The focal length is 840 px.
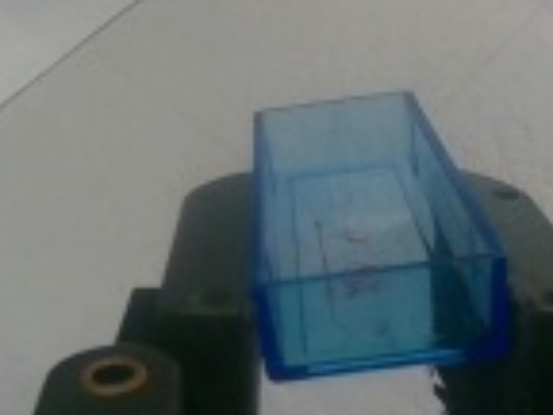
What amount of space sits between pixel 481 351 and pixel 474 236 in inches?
0.45

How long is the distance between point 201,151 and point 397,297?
148 millimetres

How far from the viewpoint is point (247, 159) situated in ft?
0.721

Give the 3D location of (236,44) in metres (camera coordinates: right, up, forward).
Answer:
(-0.012, 0.047, 0.241)

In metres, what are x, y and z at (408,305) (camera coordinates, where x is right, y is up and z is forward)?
(0.013, -0.009, 0.080)

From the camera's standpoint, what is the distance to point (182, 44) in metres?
0.244

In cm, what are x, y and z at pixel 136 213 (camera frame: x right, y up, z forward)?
(-3.6, -0.1, 21.5)

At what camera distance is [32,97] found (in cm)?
24.2

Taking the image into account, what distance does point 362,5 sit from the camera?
242 millimetres

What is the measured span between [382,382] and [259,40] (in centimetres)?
10.8

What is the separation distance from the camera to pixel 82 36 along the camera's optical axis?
9.91 inches

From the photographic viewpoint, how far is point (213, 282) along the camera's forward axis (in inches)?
3.26

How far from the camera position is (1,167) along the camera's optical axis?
23.0 cm

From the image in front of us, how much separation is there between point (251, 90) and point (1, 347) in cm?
9.4

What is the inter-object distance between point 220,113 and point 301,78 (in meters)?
0.024

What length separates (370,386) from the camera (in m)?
0.183

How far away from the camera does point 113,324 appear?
0.654 ft

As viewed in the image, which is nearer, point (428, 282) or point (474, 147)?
point (428, 282)

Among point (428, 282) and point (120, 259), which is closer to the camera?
point (428, 282)

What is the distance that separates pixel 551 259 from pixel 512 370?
0.013 meters
